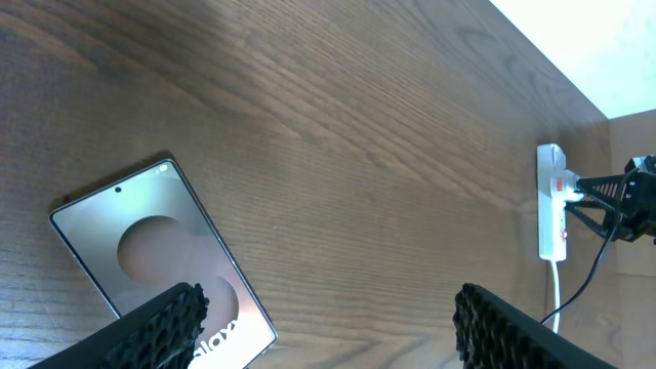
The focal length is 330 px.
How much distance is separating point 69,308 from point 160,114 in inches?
5.33

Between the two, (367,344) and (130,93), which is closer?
(130,93)

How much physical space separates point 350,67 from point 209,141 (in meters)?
0.175

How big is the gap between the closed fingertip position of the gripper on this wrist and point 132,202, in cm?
17.5

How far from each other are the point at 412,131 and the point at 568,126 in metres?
0.529

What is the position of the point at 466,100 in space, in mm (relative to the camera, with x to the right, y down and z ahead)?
(198, -122, 482)

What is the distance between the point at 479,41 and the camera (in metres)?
0.522

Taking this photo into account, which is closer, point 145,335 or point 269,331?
point 145,335

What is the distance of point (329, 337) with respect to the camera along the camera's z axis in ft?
0.996

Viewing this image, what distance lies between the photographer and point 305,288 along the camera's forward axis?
0.967 ft

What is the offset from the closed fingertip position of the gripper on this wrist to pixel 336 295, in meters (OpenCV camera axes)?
(0.006, 0.070, 0.218)

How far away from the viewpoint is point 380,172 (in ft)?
1.191

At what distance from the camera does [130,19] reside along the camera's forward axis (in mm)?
232

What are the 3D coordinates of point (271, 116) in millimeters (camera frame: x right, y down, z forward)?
(-52, -60, 291)

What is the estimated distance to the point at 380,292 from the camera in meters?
0.346

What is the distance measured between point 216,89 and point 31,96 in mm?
113

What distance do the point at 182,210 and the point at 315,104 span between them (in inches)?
6.16

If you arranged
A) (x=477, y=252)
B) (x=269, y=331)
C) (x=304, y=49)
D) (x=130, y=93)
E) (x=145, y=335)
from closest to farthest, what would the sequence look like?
(x=145, y=335) → (x=130, y=93) → (x=269, y=331) → (x=304, y=49) → (x=477, y=252)

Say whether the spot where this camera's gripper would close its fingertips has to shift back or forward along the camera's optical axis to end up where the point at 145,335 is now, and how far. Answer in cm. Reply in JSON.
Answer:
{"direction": "back", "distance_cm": 2.4}

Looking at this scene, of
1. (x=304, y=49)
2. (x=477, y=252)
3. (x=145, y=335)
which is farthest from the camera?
(x=477, y=252)

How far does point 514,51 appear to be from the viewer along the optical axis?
23.41 inches

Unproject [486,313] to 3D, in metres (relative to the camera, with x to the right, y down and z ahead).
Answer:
(0.038, 0.031, 0.081)

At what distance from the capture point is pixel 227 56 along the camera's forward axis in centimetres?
27.2

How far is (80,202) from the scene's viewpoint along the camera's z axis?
199mm

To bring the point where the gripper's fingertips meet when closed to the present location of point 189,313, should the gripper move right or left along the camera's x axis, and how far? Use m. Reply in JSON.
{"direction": "left", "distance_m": 0.039}

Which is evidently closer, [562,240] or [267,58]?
[267,58]

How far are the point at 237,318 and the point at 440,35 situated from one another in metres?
0.433
